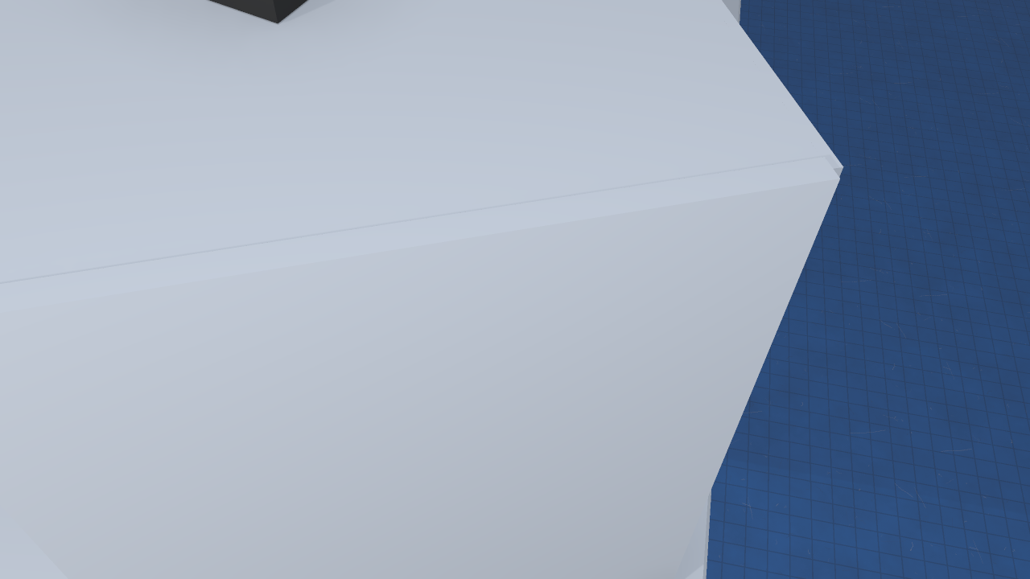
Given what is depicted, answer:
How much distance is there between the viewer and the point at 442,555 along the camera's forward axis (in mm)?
347

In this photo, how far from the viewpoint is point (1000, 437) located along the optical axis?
128.6 cm

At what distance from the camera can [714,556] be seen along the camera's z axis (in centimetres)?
115.5

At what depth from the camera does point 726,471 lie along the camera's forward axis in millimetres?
1238

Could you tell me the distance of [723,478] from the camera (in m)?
1.231

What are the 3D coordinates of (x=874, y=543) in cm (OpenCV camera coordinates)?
(48.5, 34.2, 117.3)

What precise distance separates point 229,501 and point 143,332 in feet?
0.290

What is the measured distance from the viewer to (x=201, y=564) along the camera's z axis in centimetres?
30.4

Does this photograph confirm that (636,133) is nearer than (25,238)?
No

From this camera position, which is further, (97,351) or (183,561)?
(183,561)

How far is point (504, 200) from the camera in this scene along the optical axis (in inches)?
8.75

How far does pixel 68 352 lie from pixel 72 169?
0.050m

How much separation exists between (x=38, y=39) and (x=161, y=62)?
0.041 metres

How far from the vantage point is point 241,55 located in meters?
0.260

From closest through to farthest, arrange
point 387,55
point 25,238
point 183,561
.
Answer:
point 25,238
point 387,55
point 183,561

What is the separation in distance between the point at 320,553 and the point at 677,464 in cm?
13.9

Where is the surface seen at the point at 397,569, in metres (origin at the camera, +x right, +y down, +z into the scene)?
(-0.047, 0.112, 0.347)

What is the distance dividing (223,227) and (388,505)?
132mm

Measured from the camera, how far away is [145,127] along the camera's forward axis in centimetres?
23.7

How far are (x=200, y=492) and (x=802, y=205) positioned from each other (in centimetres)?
19.8

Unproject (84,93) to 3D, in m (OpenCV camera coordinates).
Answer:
(-0.122, -0.056, 0.246)

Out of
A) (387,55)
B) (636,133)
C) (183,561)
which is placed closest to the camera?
(636,133)
